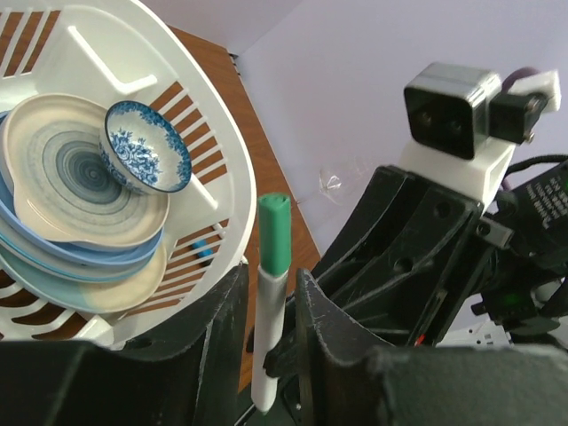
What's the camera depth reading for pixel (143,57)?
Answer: Roughly 451 mm
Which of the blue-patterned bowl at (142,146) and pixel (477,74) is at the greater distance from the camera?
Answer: The blue-patterned bowl at (142,146)
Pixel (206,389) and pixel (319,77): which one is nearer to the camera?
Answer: Pixel (206,389)
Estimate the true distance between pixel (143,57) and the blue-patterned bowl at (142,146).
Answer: Roughly 120 mm
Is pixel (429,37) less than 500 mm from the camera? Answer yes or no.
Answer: No
